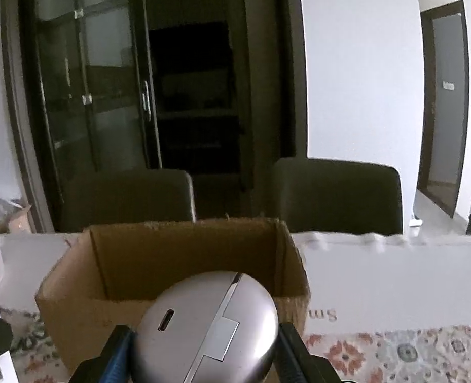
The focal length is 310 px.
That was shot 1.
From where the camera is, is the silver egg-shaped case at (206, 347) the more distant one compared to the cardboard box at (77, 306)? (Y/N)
N
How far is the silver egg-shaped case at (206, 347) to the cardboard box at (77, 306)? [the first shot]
0.170 metres or so.
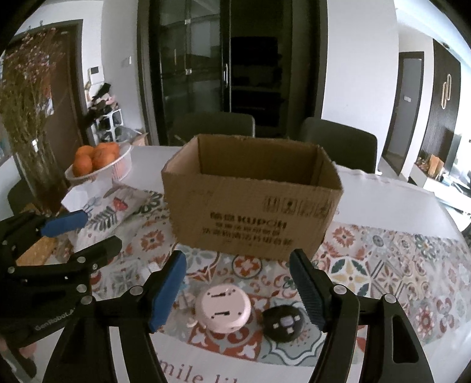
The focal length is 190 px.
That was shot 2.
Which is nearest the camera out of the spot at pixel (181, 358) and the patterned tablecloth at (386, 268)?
Going with the spot at pixel (181, 358).
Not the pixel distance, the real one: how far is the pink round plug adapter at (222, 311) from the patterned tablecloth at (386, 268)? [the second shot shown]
That's roughly 0.311 metres.
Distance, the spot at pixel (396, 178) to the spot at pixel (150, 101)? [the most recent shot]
3.302 metres
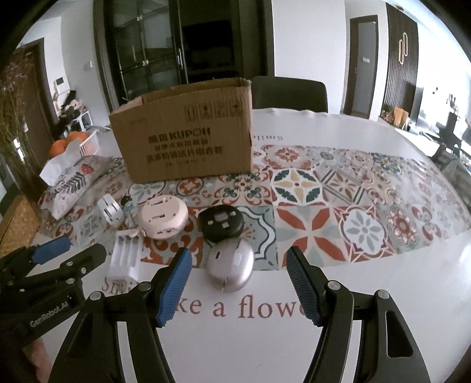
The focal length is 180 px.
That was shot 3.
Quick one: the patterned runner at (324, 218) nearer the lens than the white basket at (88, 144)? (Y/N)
Y
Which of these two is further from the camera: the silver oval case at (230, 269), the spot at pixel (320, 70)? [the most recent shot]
The spot at pixel (320, 70) is further away.
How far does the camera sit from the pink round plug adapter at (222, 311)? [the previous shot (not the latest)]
Estimated at 0.191 metres.
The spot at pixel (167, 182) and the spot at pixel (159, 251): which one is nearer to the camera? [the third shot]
That's the spot at pixel (159, 251).
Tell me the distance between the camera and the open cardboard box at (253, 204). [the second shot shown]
It's roughly 0.225 metres from the lens.
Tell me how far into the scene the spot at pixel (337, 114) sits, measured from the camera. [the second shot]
Close to 1.155 metres.
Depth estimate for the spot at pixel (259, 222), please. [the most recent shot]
Somewhere near 0.241 metres.
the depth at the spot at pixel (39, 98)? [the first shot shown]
About 1.478 metres.
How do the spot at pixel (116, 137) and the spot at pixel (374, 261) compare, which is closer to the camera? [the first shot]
It looks like the spot at pixel (374, 261) is nearer.
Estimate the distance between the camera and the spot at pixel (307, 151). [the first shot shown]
Approximately 1.408 metres.
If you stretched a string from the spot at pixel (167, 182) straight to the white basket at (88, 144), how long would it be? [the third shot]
Best guess: 0.416 metres.
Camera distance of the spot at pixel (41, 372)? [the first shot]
It's roughly 0.288 metres from the lens.
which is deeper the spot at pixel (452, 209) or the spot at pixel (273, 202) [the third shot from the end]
The spot at pixel (452, 209) sits farther back.
